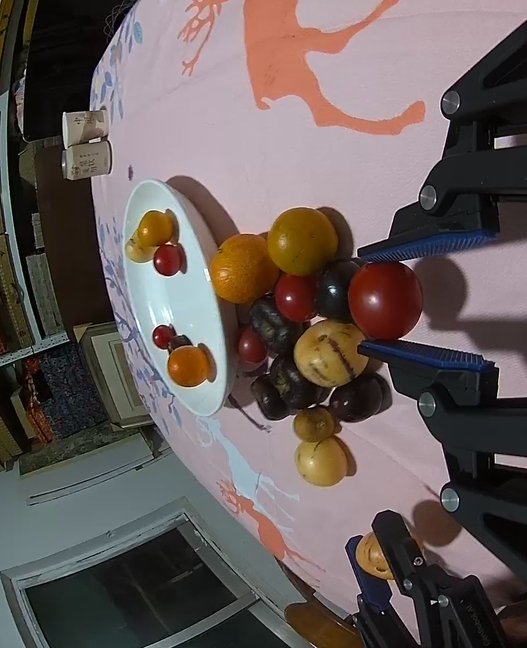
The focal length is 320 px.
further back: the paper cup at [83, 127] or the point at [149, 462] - The point at [149, 462].
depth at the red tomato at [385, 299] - 11 cm.
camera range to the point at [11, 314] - 113 cm.
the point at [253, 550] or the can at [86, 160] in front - The can at [86, 160].
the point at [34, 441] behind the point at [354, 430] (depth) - 126 cm.
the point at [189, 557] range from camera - 120 cm.
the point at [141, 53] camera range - 28 cm.
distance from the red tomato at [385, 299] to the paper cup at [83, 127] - 59 cm.
